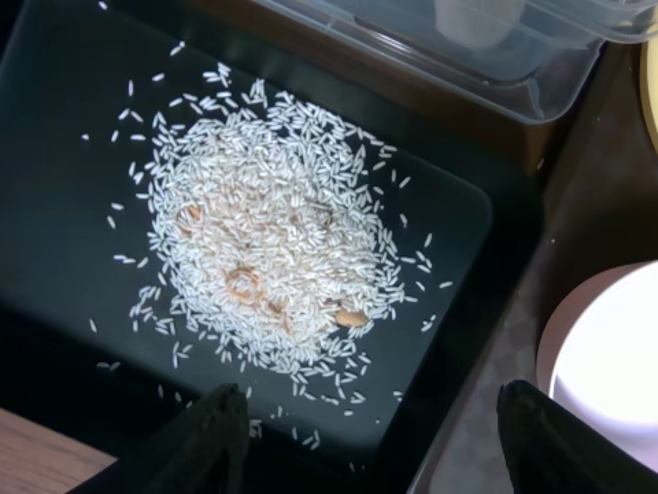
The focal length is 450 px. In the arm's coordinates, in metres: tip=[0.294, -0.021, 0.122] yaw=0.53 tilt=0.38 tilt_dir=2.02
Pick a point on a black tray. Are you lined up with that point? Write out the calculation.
Black tray: at (26, 266)
Where the gripper would land: (358, 296)
Gap right in the image ≈ -0.166 m
Gap up in the image ≈ 0.013 m
Image right, in the arm's axes = (cos(yaw), sin(yaw)) = (cos(0.53), sin(0.53)) = (0.863, 0.506)
Image up, in the arm's axes = (-sin(yaw), cos(yaw)) = (-0.506, 0.863)
Move = gap right × image right + gap up × image up = -0.166 × (0.863, 0.506) + 0.013 × (-0.506, 0.863) = (-0.150, -0.073) m
Target = tip + move = (0.294, -0.021) + (-0.150, -0.073) = (0.144, -0.094) m
Length of the move = √((-0.150)² + (-0.073)²) = 0.167 m
Lined up (within 0.02 m)? 0.167 ≥ 0.02, so no
